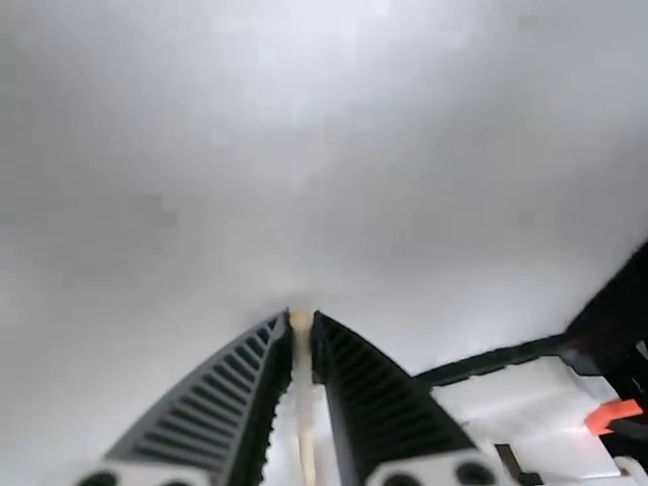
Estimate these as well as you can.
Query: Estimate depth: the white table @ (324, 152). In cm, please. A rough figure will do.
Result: ~11 cm
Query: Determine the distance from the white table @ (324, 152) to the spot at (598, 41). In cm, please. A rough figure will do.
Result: ~7 cm
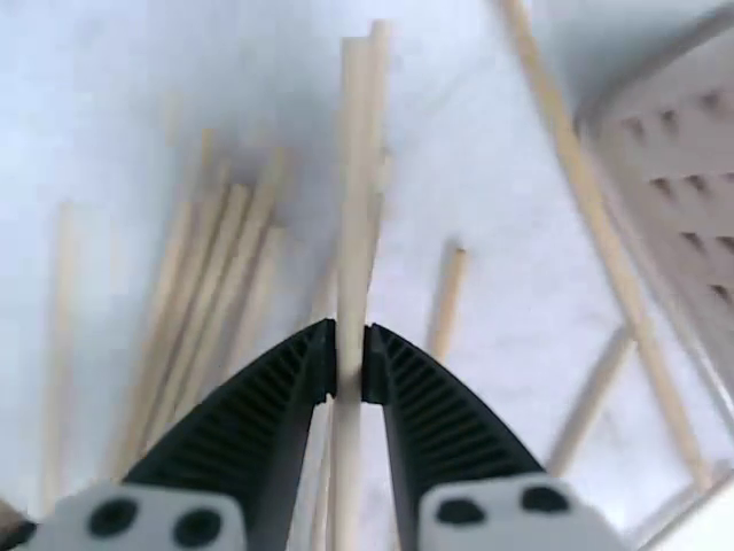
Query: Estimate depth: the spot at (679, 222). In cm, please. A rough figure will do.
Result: ~13 cm
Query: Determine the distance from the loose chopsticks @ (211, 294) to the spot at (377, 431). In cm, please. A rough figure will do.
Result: ~7 cm
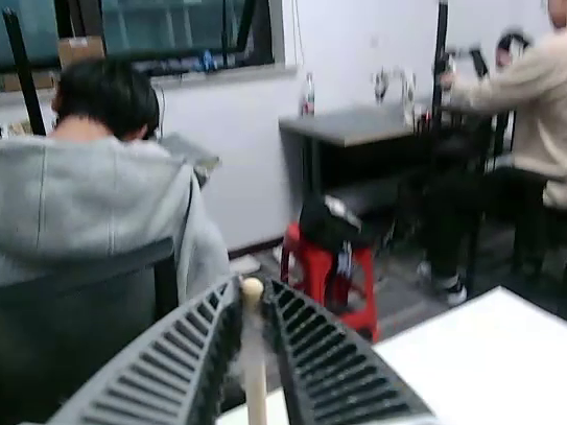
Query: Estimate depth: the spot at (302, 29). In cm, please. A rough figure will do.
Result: ~228 cm
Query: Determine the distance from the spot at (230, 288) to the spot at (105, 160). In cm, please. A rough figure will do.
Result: ~64 cm
